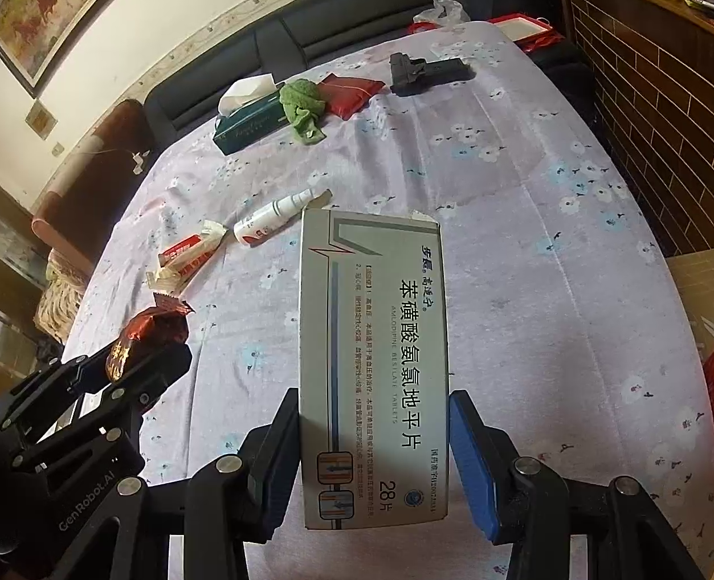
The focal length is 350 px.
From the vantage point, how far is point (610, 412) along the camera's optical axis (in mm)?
157

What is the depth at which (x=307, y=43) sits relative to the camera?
1211 millimetres

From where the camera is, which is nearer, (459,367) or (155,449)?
(459,367)

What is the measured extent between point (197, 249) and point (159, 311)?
0.840 ft

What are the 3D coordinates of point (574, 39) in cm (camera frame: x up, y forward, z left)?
(85.4, 76.9, -70.3)

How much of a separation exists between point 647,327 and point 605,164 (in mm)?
164

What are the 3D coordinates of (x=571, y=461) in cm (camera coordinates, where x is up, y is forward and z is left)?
(-9.8, 15.5, -12.2)

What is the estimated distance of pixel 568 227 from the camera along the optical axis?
23.1cm

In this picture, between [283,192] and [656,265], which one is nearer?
[656,265]

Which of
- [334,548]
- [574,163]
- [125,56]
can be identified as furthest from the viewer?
[125,56]

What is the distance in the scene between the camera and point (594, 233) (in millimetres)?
218

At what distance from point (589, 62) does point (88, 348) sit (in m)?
1.408

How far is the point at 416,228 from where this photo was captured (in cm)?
11.7

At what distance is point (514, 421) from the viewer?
0.184 meters

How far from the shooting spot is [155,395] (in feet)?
0.439

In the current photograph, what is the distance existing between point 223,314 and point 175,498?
29.5 cm

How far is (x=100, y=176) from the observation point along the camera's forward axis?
54.41 inches

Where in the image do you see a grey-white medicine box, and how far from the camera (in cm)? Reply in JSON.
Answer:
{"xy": [373, 363], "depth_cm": 10.3}
